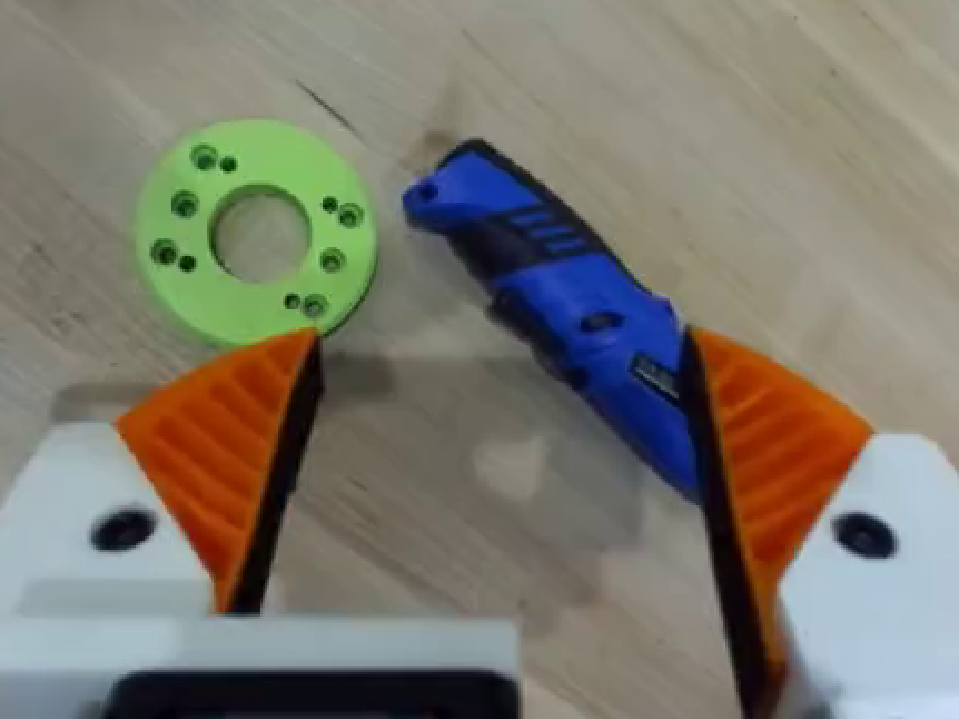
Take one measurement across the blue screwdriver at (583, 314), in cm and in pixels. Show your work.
Real size: about 4.7 cm
Edge pixels: (541, 359), (626, 271)
Size in pixels = sqrt((626 - 541)^2 + (359 - 271)^2) = 122 px
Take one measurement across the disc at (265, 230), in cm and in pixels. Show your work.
Real size: about 8.5 cm
Edge pixels: (139, 242), (372, 221)
Size in pixels = sqrt((372 - 139)^2 + (242 - 221)^2) = 234 px
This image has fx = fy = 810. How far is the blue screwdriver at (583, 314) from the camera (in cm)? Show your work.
Distance = focal length * real size / size in pixels = 810 * 4.7 / 122 = 31.2 cm
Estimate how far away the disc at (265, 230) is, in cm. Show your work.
Distance = focal length * real size / size in pixels = 810 * 8.5 / 234 = 29.4 cm
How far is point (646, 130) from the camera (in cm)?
36.3
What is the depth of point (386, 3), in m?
0.338
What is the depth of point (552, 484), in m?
0.345
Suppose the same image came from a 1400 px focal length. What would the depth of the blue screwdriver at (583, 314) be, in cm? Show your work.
Distance = focal length * real size / size in pixels = 1400 * 4.7 / 122 = 53.9 cm
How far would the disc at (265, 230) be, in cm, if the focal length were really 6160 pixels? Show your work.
Distance = focal length * real size / size in pixels = 6160 * 8.5 / 234 = 223.8 cm
